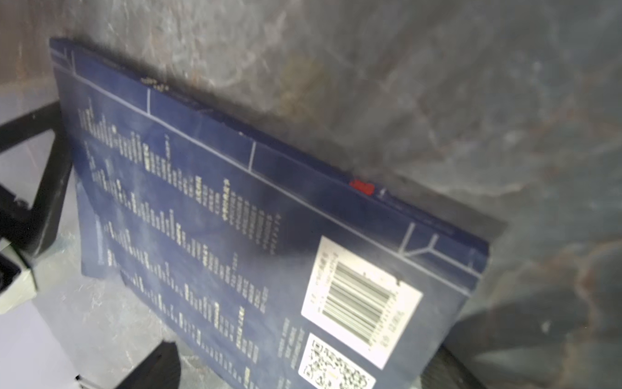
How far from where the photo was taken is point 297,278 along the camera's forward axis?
102mm

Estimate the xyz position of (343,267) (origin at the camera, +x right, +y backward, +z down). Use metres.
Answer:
(0.009, -0.090, 0.020)

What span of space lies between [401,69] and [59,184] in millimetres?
180

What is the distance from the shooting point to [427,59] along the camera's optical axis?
0.066 metres

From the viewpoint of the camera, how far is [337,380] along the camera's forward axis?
0.111 metres

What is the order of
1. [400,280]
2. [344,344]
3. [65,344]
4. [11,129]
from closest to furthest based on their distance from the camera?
[400,280] < [344,344] < [11,129] < [65,344]

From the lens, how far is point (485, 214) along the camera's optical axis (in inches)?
2.86

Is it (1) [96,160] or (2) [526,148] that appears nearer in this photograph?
(2) [526,148]

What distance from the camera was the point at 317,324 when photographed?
0.105 meters

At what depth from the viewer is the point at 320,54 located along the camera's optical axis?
3.05 inches

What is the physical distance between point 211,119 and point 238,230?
37 mm

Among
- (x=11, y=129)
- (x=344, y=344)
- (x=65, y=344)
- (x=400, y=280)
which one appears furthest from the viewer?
(x=65, y=344)

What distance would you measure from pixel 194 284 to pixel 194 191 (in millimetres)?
49

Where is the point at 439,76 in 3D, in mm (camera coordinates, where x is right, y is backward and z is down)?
(27, -66, -23)

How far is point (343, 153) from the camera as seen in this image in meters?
0.085

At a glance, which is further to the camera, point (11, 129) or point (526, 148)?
point (11, 129)

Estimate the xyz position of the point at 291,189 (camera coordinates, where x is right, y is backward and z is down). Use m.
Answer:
(-0.006, -0.090, -0.002)

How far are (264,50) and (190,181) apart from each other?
0.178ft

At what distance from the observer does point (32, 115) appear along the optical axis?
0.485 feet

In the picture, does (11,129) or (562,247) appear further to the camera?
(11,129)

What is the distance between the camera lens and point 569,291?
0.070 m

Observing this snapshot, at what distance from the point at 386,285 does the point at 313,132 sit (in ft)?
0.144

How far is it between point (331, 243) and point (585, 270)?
2.19 inches
